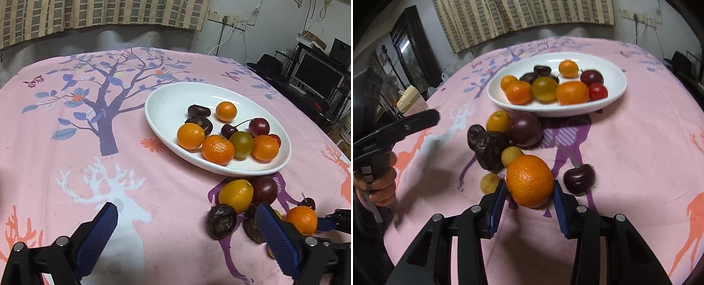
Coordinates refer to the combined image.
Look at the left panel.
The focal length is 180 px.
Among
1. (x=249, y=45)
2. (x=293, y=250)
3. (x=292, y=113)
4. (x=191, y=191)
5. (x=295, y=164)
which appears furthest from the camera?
(x=249, y=45)

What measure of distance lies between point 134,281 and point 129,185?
10.7 cm

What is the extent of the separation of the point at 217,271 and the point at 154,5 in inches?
45.30

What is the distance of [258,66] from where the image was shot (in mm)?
1167

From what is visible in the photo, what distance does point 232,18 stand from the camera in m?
1.012

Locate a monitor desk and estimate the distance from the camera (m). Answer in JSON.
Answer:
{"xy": [319, 79], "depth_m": 1.056}

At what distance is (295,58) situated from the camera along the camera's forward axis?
1.219 metres

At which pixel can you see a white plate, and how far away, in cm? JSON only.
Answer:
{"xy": [166, 110], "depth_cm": 30.9}

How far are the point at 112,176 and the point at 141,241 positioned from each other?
0.282 ft

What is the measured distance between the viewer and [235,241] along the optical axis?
16.1 cm

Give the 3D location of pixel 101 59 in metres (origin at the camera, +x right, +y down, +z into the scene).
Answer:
(-0.238, -0.266, 0.486)

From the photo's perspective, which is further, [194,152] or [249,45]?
[249,45]

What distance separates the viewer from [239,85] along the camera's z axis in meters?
0.515

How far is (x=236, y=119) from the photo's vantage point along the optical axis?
33.9 cm

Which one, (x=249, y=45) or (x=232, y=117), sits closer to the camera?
(x=232, y=117)

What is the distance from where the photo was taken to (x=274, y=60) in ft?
3.546

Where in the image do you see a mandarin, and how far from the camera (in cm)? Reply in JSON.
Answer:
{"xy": [302, 220], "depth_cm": 14.4}

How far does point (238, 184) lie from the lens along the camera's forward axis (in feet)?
0.579

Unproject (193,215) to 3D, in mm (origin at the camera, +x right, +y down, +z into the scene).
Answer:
(19, 78, 179)

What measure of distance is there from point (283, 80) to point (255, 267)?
133.3 centimetres
